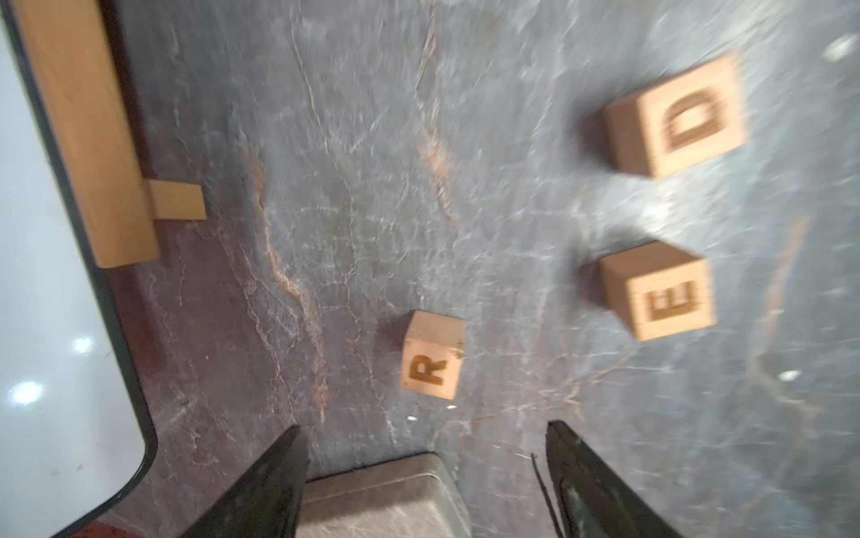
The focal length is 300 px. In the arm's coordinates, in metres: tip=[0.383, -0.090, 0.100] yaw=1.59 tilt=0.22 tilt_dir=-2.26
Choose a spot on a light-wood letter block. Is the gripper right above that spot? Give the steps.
Light-wood letter block: at (434, 344)
Where the gripper would land: (451, 307)
Gap right in the image: about -0.006 m
Gap up in the image: about -0.005 m
Image right, in the arm's axes = (cos(yaw), sin(yaw)) = (cos(1.59), sin(1.59)) = (-0.019, 1.000)
Image up, in the arm's axes = (-sin(yaw), cos(yaw)) = (-1.000, -0.019)
Move = gap right * image right + gap up * image up = -0.006 * (-0.019, 1.000) + (-0.005) * (-1.000, -0.019) = (0.005, -0.006) m
Goal = tip + move = (0.383, -0.090) + (0.005, -0.006) = (0.388, -0.096) m
Distance to move = sqrt(0.005^2 + (-0.006)^2) = 0.008 m
Lined up (within 0.02 m)? 0.008 < 0.02, so yes
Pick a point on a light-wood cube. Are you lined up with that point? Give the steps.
Light-wood cube: at (676, 124)
Where the gripper would land: (451, 307)
Gap right in the image: about 0.084 m
Gap up in the image: about 0.088 m
Image right, in the arm's axes = (cos(yaw), sin(yaw)) = (cos(1.59), sin(1.59)) = (-0.019, 1.000)
Image up, in the arm's axes = (-sin(yaw), cos(yaw)) = (-1.000, -0.019)
Move = gap right * image right + gap up * image up = 0.084 * (-0.019, 1.000) + 0.088 * (-1.000, -0.019) = (-0.090, 0.082) m
Goal = tip + move = (0.383, -0.090) + (-0.090, 0.082) = (0.293, -0.008) m
Distance to move = sqrt((-0.090)^2 + 0.082^2) = 0.122 m
Lined up (within 0.02 m)? 0.122 >= 0.02, so no
